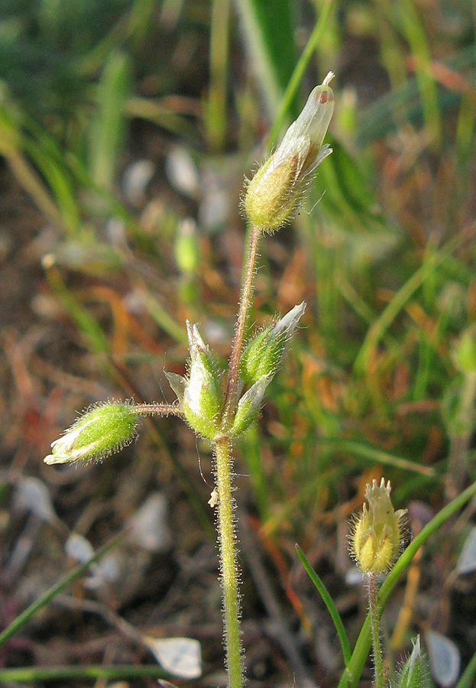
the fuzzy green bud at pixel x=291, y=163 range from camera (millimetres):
47
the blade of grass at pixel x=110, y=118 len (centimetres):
1.0
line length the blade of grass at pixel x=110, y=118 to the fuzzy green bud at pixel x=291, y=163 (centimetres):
3.8
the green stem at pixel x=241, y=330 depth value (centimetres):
4.7
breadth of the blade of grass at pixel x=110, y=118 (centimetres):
0.2
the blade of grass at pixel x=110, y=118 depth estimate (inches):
3.2
